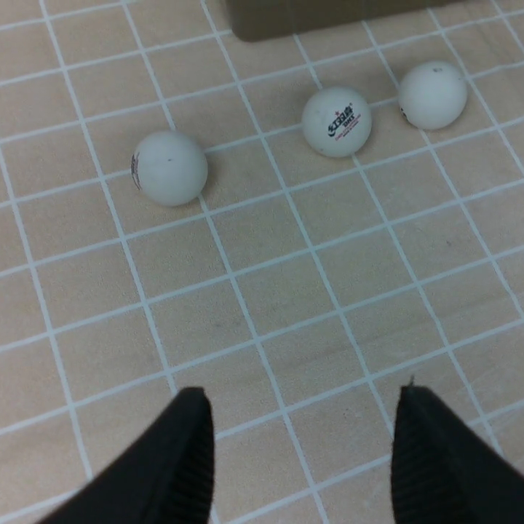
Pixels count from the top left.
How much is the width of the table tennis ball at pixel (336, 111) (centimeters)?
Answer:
around 3.9 centimeters
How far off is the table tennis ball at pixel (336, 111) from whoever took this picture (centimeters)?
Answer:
around 35.9 centimeters
